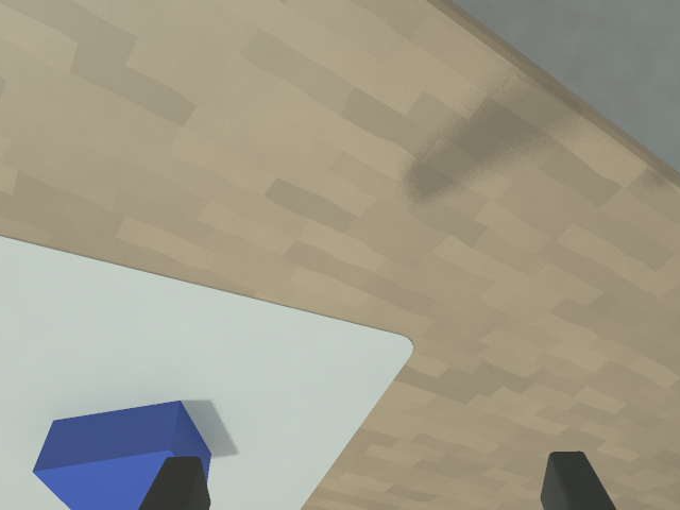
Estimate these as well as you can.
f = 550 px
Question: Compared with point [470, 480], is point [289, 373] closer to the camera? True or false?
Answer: true

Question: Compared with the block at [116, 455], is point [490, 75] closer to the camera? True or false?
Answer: true

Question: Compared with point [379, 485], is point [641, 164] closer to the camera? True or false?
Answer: true

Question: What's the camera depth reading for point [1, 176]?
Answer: 18.8 centimetres

